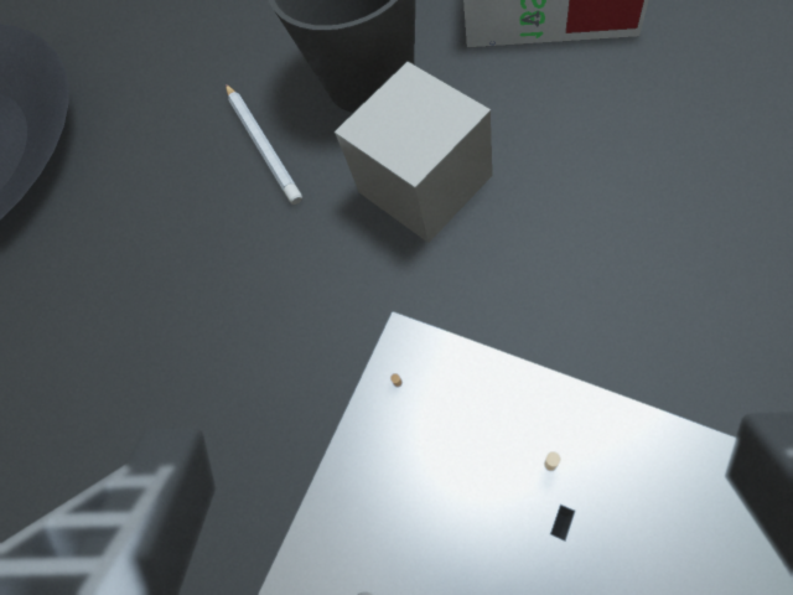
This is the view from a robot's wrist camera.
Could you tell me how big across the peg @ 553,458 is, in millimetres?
6 mm
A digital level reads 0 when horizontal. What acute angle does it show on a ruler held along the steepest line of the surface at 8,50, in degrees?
28°
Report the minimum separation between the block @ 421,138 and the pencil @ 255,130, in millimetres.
34 mm
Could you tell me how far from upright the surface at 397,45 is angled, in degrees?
9°
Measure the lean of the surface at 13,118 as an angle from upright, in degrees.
90°
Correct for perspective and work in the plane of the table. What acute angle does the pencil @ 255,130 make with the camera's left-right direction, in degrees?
60°
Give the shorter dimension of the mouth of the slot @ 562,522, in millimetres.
6 mm
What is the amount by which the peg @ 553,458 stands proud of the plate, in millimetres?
16 mm
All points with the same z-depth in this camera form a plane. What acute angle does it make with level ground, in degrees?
25°
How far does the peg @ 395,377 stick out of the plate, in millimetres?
8 mm
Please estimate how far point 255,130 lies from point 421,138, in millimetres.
136 mm
